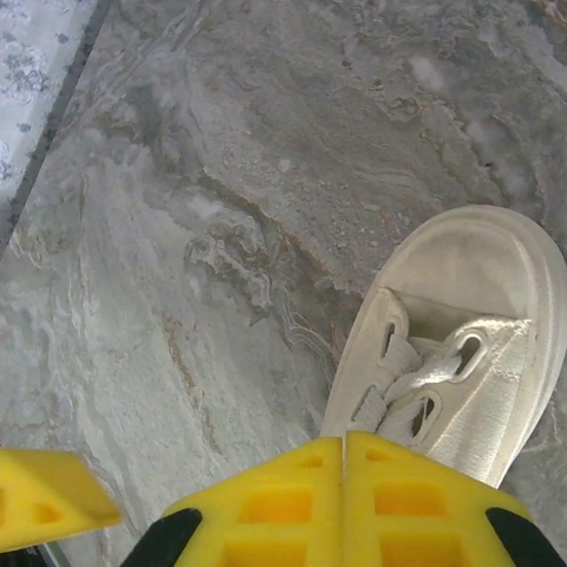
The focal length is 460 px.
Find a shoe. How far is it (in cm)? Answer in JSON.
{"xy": [450, 365], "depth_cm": 18.6}
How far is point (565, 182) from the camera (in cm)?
23.1
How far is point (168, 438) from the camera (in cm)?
34.1
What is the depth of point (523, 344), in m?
0.185
